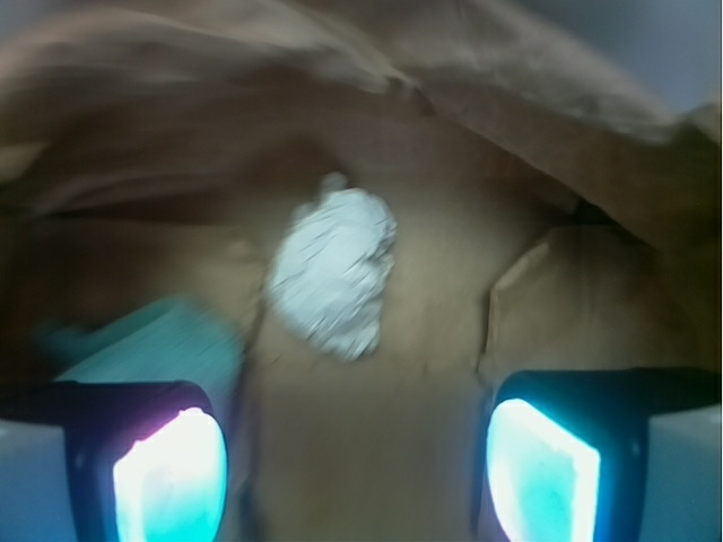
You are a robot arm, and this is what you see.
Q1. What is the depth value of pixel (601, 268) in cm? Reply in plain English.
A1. Looking through the camera, pixel (601, 268) is about 16.2 cm away.

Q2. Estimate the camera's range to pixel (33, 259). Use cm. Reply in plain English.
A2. Pixel (33, 259) is at a depth of 14.8 cm.

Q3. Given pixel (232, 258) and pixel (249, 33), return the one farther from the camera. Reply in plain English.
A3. Of pixel (232, 258) and pixel (249, 33), the more remote from the camera is pixel (232, 258).

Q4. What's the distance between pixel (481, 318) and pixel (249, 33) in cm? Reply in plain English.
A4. As the crow flies, pixel (481, 318) to pixel (249, 33) is 14.5 cm.

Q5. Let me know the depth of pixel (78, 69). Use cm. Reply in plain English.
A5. The range from the camera to pixel (78, 69) is 6.2 cm.

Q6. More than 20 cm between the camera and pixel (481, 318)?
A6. No

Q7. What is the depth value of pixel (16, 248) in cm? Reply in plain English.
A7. Pixel (16, 248) is at a depth of 14.7 cm.

